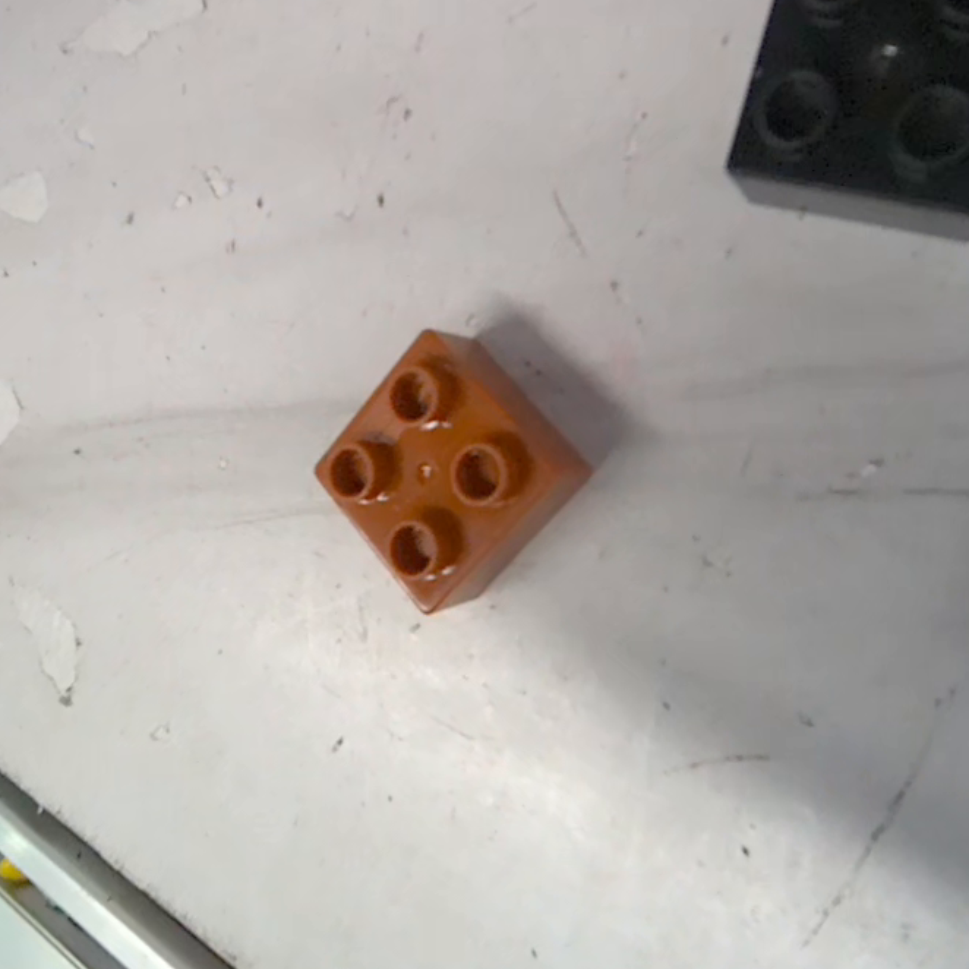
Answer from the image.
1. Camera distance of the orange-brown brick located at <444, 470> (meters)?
Roughly 0.158 m
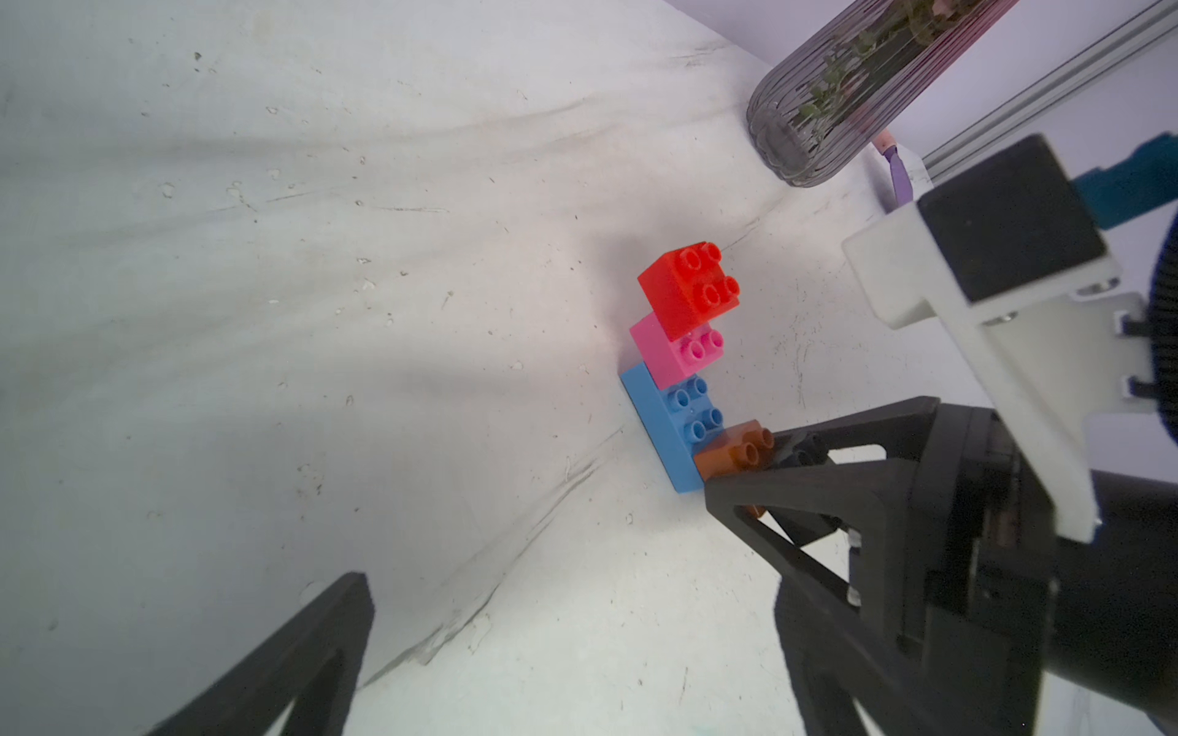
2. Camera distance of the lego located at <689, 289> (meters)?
Roughly 0.176 m
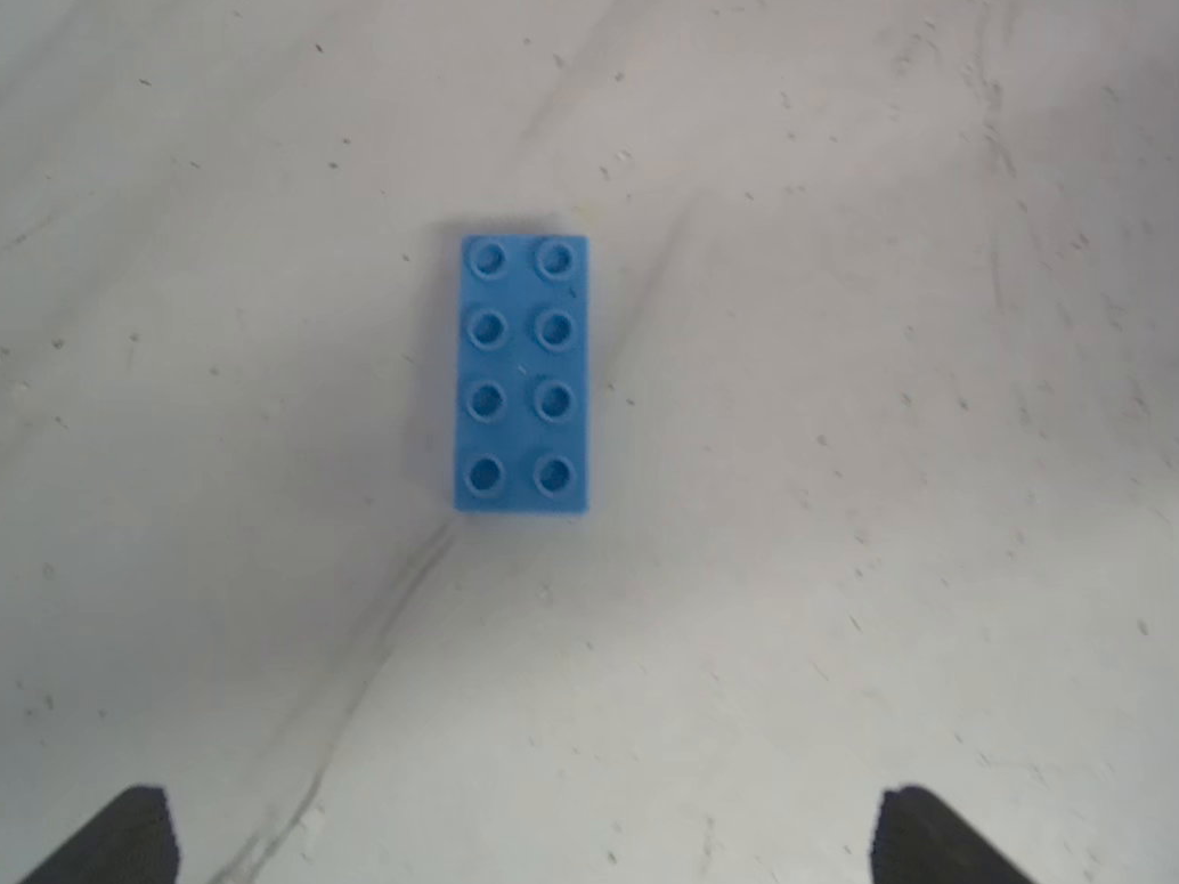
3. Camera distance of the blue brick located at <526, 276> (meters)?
Roughly 0.187 m
